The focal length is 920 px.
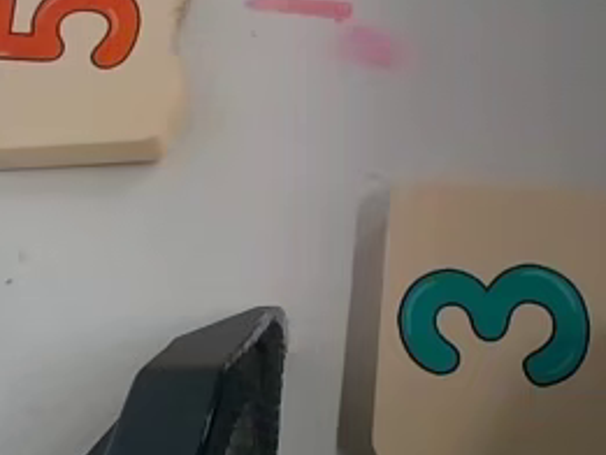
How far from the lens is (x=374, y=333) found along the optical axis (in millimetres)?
104

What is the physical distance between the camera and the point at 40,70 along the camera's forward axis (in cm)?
11.9

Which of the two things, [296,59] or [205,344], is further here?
[296,59]

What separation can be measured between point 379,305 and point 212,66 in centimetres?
4.0

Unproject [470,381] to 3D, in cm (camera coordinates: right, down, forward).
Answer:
(1.8, 1.7, 9.8)

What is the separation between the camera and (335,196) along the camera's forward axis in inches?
4.40

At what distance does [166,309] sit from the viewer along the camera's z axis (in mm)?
106

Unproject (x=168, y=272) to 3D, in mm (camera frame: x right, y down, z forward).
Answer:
(-16, 5, 108)

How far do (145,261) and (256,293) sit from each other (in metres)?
0.014

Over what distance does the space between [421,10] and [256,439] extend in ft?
0.218

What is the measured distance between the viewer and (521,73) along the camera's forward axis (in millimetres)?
119

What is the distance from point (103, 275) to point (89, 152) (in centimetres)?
1.6

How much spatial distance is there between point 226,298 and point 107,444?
0.036m

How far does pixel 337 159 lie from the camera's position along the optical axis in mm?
114

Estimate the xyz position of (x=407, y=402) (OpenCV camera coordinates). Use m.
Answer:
(0.011, 0.019, 0.097)

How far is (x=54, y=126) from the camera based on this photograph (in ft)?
0.376

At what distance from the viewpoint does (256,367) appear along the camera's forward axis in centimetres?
8.8

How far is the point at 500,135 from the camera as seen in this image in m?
0.115

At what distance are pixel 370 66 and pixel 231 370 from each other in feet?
0.181

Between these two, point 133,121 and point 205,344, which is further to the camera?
point 133,121
